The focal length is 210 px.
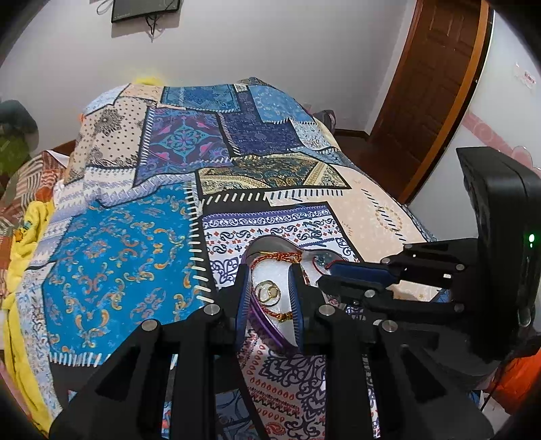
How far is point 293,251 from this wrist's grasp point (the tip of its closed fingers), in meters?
0.06

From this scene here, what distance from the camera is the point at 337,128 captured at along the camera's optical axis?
186.6cm

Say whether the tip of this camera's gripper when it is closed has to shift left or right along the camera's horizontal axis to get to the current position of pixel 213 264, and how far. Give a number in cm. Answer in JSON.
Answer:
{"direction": "left", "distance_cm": 5.4}

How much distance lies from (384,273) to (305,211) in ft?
0.48

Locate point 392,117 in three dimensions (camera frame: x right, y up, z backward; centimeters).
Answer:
(117.6, 97.5, -159.2)

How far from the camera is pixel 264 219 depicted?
0.24 m

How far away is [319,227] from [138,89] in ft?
2.21

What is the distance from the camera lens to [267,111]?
0.59m

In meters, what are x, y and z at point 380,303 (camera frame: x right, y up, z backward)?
(0.066, -0.051, -0.105)

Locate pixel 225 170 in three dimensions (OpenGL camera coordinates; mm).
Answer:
(-75, 78, -328)

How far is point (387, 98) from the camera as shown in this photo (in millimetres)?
1571

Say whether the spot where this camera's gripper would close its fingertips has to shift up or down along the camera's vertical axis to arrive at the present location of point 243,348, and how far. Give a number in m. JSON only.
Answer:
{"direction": "down", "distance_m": 0.075}

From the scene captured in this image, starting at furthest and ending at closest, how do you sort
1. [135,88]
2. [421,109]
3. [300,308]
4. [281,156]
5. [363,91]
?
[363,91]
[421,109]
[135,88]
[281,156]
[300,308]

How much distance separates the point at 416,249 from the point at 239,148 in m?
0.40

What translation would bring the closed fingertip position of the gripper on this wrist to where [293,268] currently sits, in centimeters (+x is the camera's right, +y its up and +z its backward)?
(1.3, 0.5, 1.3)

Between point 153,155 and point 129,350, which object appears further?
point 153,155

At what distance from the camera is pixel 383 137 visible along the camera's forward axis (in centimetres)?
175.8

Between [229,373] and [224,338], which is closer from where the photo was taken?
[224,338]

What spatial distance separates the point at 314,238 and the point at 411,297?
14.8 cm

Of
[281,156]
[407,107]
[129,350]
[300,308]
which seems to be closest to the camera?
[129,350]

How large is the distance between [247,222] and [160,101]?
52.6 cm

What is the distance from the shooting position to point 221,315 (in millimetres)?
75

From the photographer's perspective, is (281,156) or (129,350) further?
(281,156)

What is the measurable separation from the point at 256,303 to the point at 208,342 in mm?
90

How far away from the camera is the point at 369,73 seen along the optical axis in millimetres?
1419

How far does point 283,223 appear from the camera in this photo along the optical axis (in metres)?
0.25

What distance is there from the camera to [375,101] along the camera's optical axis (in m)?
1.72
